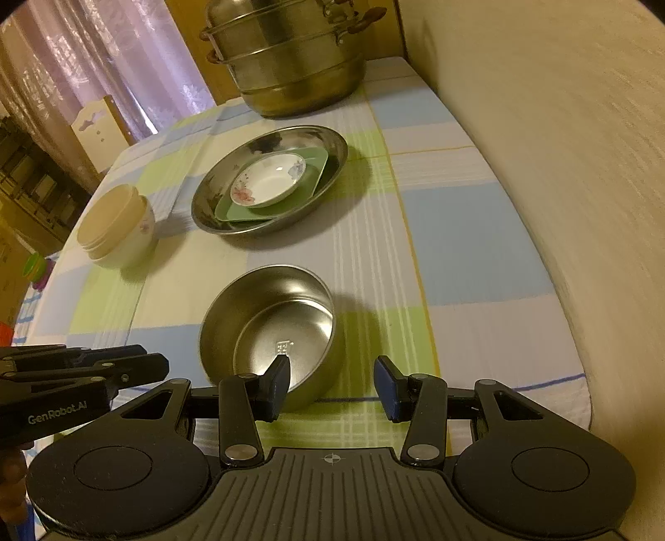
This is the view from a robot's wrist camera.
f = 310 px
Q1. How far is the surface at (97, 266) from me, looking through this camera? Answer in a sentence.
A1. The depth is 43.8 cm.

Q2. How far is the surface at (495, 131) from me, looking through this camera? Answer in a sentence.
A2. The depth is 29.2 cm.

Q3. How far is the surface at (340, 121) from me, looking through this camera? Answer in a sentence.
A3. The depth is 46.0 cm.

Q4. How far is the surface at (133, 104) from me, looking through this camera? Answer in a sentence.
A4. The depth is 130.6 cm.

